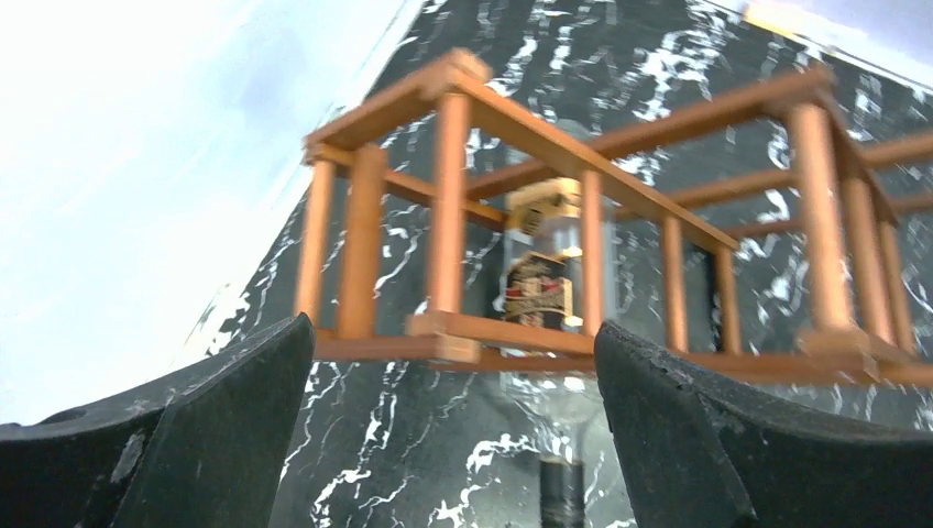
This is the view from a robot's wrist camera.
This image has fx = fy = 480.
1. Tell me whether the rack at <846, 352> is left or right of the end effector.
right
